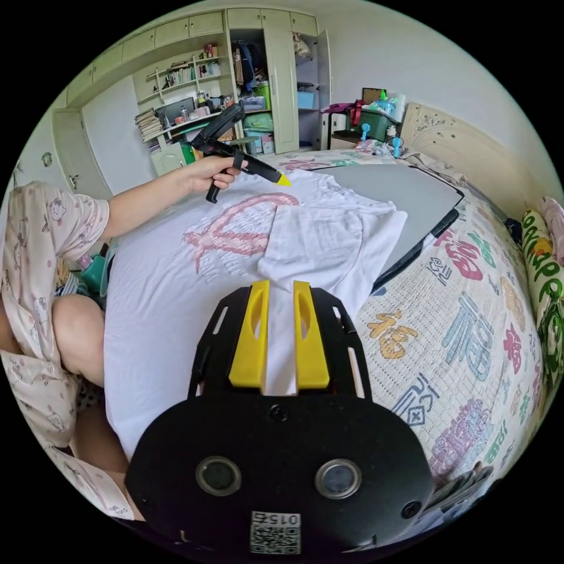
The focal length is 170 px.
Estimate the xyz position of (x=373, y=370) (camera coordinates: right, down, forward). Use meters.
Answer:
(0.162, 0.143, 0.245)

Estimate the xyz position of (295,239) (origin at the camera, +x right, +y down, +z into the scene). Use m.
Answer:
(0.034, -0.129, 0.419)

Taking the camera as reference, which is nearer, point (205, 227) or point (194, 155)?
point (205, 227)

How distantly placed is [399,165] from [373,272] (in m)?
1.522

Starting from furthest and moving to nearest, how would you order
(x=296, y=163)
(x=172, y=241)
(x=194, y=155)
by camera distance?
(x=194, y=155) > (x=296, y=163) > (x=172, y=241)

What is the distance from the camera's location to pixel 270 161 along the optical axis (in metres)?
1.049

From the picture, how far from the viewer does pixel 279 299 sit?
1.068 ft

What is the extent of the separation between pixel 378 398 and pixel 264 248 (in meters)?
0.405

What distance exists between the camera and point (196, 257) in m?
0.419

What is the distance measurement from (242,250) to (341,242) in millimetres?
253

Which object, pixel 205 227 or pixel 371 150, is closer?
pixel 205 227

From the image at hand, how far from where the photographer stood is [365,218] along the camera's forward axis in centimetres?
45.1

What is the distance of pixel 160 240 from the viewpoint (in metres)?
0.503

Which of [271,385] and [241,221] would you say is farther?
[241,221]

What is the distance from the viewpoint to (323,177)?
0.666 meters

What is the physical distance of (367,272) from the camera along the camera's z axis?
0.345 metres

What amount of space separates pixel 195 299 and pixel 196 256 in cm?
14.8

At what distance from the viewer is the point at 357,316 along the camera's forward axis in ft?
1.002

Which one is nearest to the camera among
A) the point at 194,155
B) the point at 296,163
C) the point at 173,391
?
the point at 173,391

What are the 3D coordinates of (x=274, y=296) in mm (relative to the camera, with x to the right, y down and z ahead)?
(-16, 16, 329)

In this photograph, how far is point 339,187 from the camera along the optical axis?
1.971 feet

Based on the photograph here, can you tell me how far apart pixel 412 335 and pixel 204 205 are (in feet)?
2.726

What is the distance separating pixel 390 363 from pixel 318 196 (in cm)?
57.9
